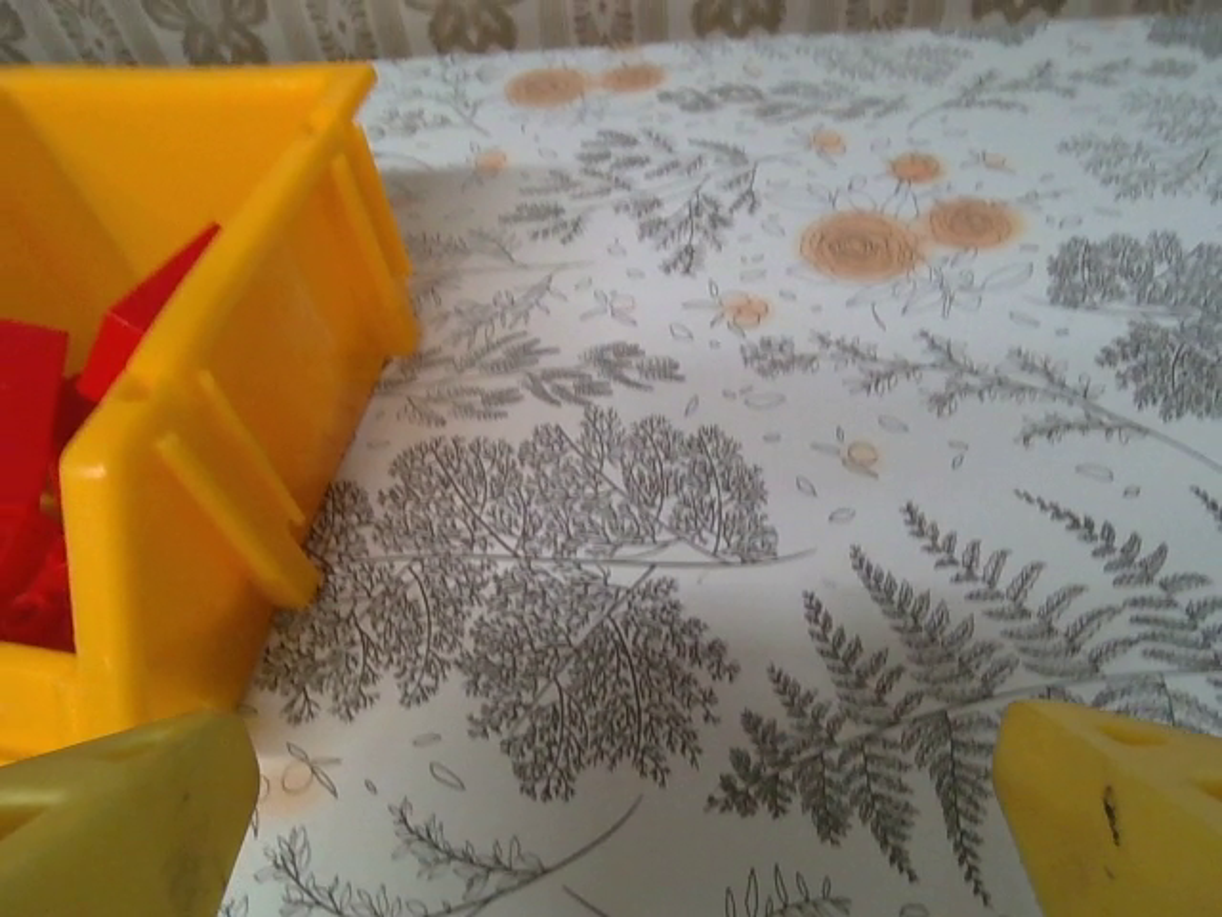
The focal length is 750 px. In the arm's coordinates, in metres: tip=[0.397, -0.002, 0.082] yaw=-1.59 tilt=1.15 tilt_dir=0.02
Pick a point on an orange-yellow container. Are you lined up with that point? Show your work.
Orange-yellow container: at (201, 467)
Spot straight below the gripper: (653, 866)
Gap right in the picture ≈ -0.078 m
Gap up in the picture ≈ 0.055 m
Picture right, in the arm's axes = (cos(yaw), sin(yaw)) = (cos(-1.59), sin(-1.59)) = (-0.019, -1.000)
Picture up, in the arm's axes = (-sin(yaw), cos(yaw)) = (1.000, -0.019)
Move = gap right * picture right + gap up * picture up = -0.078 * (-0.019, -1.000) + 0.055 * (1.000, -0.019) = (0.056, 0.077) m
Target = tip + move = (0.397, -0.002) + (0.056, 0.077) = (0.453, 0.075) m
Length of the move = sqrt(0.056^2 + 0.077^2) = 0.095 m
Lined up (within 0.02 m)? 0.095 >= 0.02, so no
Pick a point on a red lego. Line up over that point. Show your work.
Red lego: at (121, 333)
Spot straight below the gripper: (653, 866)
Gap right in the picture ≈ -0.120 m
Gap up in the picture ≈ 0.106 m
Picture right, in the arm's axes = (cos(yaw), sin(yaw)) = (cos(-1.59), sin(-1.59)) = (-0.019, -1.000)
Picture up, in the arm's axes = (-sin(yaw), cos(yaw)) = (1.000, -0.019)
Move = gap right * picture right + gap up * picture up = -0.120 * (-0.019, -1.000) + 0.106 * (1.000, -0.019) = (0.108, 0.118) m
Target = tip + move = (0.397, -0.002) + (0.108, 0.118) = (0.505, 0.116) m
Length of the move = sqrt(0.108^2 + 0.118^2) = 0.160 m
Lined up before moving (within 0.02 m)? 0.160 >= 0.02, so no
